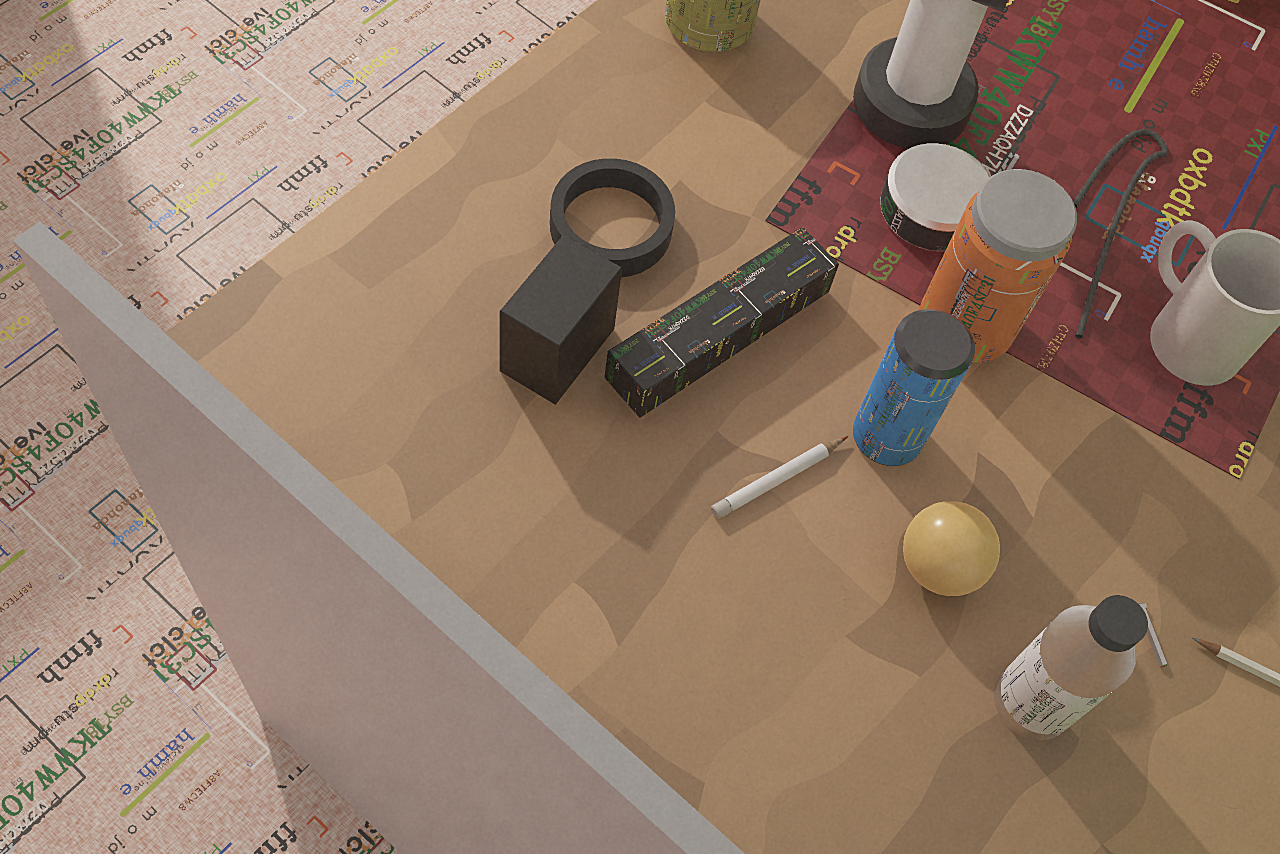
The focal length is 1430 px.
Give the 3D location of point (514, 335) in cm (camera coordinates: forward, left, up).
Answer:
(98.1, 8.6, 6.3)

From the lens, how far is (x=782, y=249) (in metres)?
1.062

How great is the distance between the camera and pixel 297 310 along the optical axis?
1.048 m

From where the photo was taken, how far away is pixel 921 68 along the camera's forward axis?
1111 millimetres

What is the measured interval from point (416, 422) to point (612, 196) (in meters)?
0.249

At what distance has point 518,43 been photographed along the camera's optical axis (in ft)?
7.447

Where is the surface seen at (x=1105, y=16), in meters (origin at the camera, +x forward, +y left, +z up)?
(1.257, -0.410, 0.362)

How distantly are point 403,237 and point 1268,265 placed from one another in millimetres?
642

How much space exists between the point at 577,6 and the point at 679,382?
145.1 cm

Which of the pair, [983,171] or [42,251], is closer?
[42,251]

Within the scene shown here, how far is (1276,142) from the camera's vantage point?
3.950 ft

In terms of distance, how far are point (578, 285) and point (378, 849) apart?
947mm

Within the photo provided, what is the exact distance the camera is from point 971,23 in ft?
3.504

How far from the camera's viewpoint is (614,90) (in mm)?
1171

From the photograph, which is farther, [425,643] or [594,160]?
[594,160]

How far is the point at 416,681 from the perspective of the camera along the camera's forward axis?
0.911 m

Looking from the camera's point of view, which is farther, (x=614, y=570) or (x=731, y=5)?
(x=731, y=5)

